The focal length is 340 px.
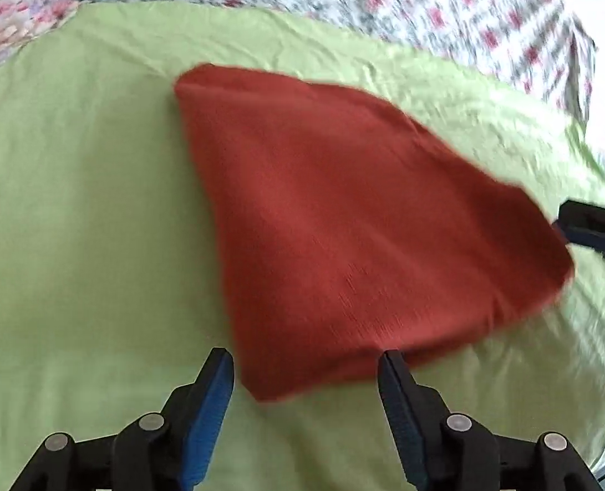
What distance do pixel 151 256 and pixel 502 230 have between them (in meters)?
0.25

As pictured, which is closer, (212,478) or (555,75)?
(212,478)

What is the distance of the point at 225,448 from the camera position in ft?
0.42

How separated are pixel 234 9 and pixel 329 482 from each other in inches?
26.72

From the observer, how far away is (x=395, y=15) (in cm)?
57.0

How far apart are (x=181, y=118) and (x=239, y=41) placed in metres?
0.25

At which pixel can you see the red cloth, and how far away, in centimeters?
(357, 240), 19.9 centimeters

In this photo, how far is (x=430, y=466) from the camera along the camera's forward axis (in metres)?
0.06

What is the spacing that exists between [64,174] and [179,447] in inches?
9.51

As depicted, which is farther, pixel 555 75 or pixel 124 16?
pixel 555 75

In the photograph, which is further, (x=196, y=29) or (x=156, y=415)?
(x=196, y=29)

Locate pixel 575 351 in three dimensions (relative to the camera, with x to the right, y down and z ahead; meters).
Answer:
(0.231, 0.085, 0.210)

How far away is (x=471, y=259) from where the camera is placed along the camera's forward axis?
0.714 feet

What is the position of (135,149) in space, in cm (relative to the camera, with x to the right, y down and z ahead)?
(-14.0, -8.3, 25.6)

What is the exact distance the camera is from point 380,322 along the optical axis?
163 millimetres

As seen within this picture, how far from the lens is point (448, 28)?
599 mm

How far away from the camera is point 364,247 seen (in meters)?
0.20

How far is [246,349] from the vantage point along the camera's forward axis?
0.511 feet
